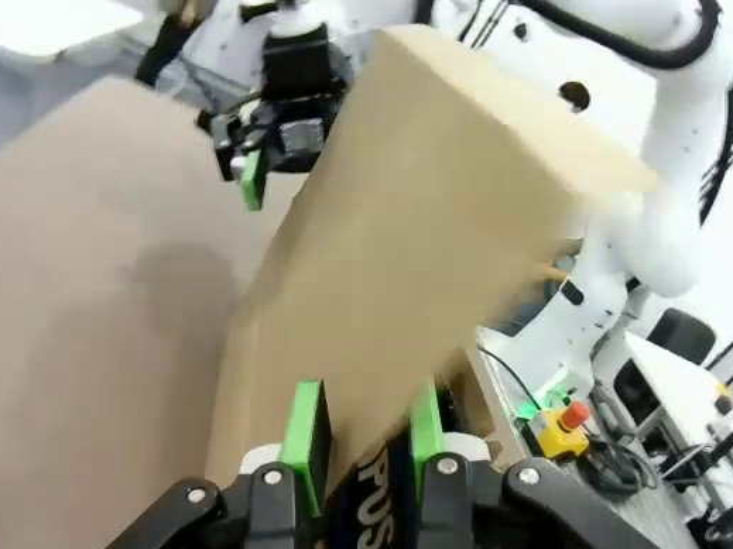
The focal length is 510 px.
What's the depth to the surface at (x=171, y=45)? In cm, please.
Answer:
220.8 centimetres or so.
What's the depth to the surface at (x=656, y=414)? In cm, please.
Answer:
126.2 centimetres or so.
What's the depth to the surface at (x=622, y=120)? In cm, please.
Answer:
310.6 centimetres or so.
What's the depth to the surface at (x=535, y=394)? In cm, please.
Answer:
84.0 centimetres or so.
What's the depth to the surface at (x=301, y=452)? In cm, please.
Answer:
11.3 centimetres or so.
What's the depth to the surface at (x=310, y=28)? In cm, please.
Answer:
36.0 centimetres or so.
